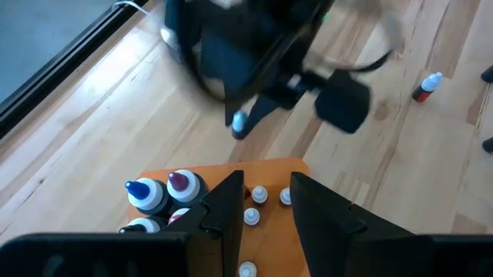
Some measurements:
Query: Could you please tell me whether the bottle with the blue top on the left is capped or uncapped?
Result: It appears to be capped, with a pointed blue top in place.
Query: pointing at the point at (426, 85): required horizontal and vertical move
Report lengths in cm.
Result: right 23.3 and up 1.1
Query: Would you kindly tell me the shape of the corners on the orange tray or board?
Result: Rounded.
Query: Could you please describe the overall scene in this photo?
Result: A light wooden surface holds an orange tray or board with several small bottles and white-topped items grouped on it. A dark, blurry robotic device reaches in from the top, and another small bottle sits apart toward the right. The black jaws of the gripper carrying the camera show along the bottom edge.
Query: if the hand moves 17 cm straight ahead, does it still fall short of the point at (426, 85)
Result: Yes
